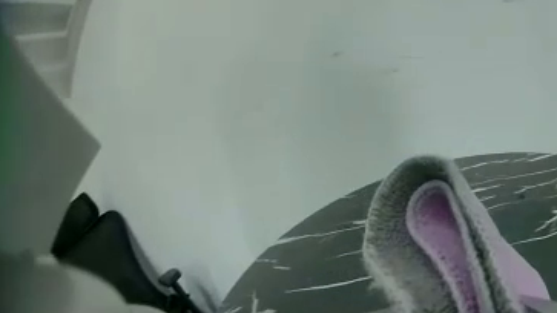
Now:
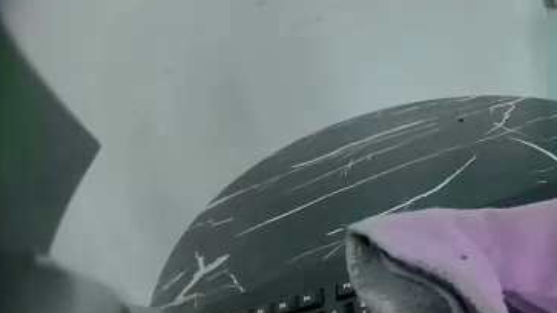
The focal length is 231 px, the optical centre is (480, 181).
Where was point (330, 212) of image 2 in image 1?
[359, 302]
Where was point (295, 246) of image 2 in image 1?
out of view
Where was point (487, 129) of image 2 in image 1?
[542, 220]
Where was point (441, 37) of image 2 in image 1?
[518, 85]
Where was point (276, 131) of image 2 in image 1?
[352, 173]
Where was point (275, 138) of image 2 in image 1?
[350, 180]
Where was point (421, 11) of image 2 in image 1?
[496, 58]
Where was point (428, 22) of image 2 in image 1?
[504, 69]
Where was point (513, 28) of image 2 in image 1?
out of view
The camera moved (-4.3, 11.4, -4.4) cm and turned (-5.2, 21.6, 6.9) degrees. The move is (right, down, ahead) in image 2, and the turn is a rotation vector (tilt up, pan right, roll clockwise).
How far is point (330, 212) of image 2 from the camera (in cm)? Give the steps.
Same point in image 1: (359, 302)
Lens distortion: too large to triangulate
Depth ~ 23.2 cm
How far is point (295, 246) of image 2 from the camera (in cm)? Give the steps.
Same point in image 1: out of view, so can't triangulate
Depth ~ 18.8 cm
